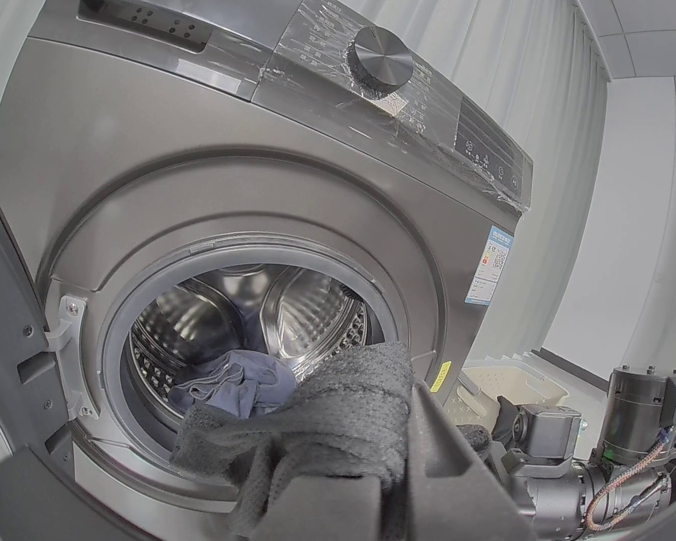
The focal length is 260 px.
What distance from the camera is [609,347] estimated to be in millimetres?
1395

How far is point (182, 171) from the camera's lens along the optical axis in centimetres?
17.4

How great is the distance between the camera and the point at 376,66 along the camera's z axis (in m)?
0.167

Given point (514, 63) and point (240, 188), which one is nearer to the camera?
point (240, 188)

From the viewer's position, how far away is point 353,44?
0.159 meters

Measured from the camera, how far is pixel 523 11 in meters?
0.766

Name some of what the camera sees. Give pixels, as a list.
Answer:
- garment (338, 419)

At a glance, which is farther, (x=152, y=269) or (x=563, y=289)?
(x=563, y=289)

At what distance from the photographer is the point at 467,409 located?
0.586 metres

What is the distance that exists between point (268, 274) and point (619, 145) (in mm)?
2993

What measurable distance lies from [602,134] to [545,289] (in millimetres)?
1712

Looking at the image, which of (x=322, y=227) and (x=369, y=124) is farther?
(x=322, y=227)

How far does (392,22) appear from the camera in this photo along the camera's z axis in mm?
632

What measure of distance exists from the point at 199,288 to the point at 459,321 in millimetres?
452

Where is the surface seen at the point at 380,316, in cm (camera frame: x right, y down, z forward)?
(4.4, 5.0, 27.7)

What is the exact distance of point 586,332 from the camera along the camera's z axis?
5.197ft

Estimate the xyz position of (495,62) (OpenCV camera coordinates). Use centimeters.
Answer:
(67.4, -93.4, 81.5)

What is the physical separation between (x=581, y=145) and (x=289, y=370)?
7.808 feet
